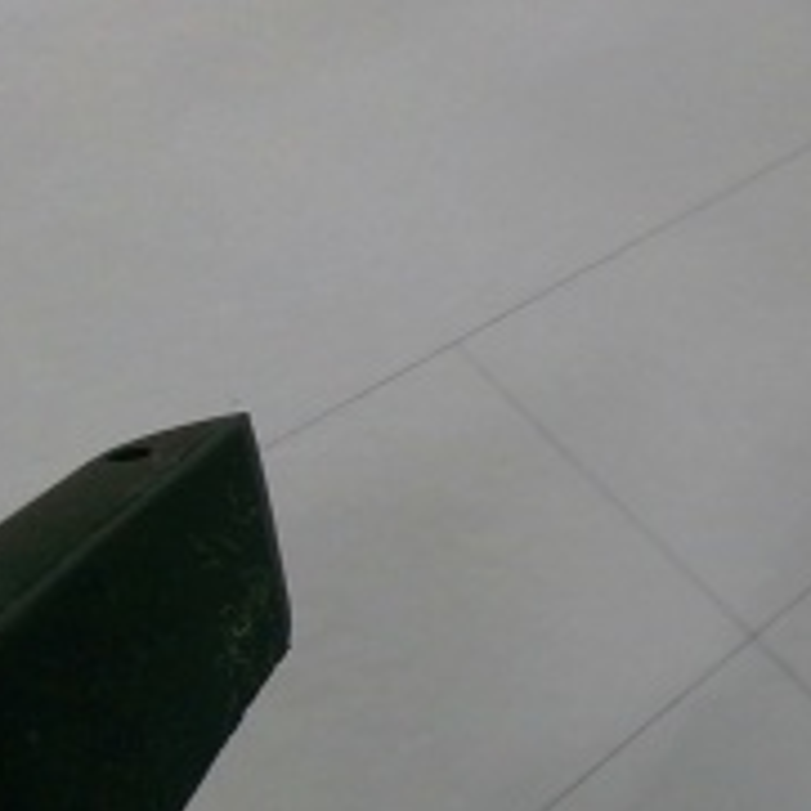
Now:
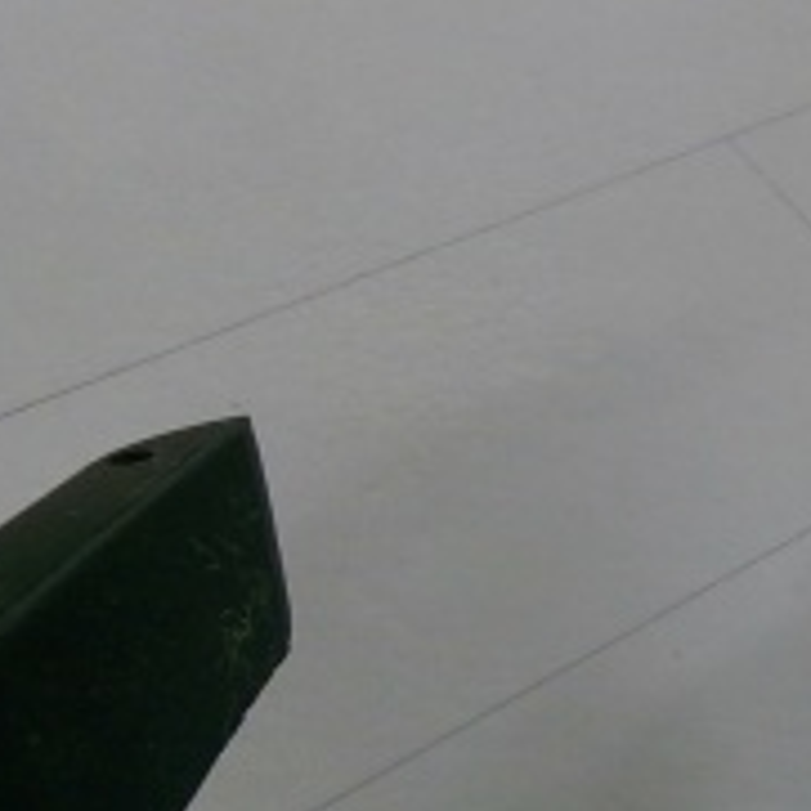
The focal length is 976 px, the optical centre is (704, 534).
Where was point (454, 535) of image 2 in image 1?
out of view
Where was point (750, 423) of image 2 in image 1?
[496, 677]
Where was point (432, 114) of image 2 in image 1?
[132, 360]
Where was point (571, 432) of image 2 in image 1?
[298, 723]
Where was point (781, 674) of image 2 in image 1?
out of view
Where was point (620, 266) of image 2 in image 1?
[347, 512]
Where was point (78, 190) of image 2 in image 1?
out of view
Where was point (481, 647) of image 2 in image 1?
out of view
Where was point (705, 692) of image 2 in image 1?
out of view
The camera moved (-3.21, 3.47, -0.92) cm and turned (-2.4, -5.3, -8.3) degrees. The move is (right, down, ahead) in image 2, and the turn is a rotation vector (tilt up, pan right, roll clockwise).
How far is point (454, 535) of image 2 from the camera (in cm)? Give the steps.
Match in image 1: out of view, so can't triangulate
Estimated depth ≈ 16.8 cm
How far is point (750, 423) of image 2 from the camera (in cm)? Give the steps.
Match in image 1: (496, 677)
Lens distortion: small
With the camera's turn undone = (496, 677) rotated by (2.4, 5.3, 8.3) degrees = (574, 609)
Disparity in y = 609 - 423 = 186 px
Pixels from centre = 609 - 534 = 75 px
Depth = (focal length * move down - pixels from centre * move ahead) / disparity = (976 * 3.47 - 75 * (-0.92)) / 186 = (3386.72 - (-69)) / 186 = 3455.72 / 186 = 18.6 cm
